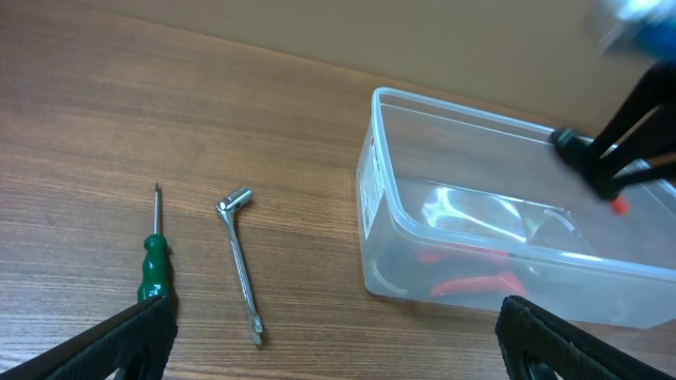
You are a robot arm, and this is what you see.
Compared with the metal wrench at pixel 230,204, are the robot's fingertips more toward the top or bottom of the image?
bottom

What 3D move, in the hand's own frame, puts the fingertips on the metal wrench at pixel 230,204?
9.3 cm to the left / 6.8 cm down / 19.0 cm forward

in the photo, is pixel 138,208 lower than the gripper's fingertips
no

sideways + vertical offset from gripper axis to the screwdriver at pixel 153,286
11.9 cm to the left / 8.1 cm down

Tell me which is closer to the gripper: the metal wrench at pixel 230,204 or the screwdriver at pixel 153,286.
screwdriver

